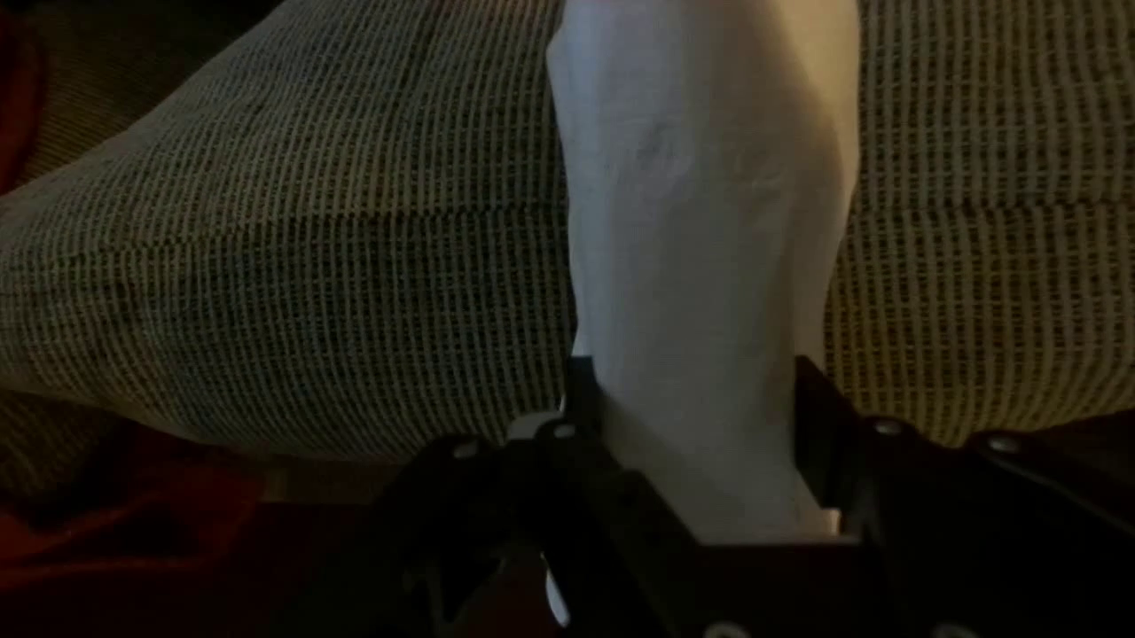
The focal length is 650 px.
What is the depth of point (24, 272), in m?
0.274
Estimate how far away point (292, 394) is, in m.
0.271
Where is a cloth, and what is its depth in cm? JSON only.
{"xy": [703, 87], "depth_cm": 14.1}
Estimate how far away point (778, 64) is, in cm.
14.2
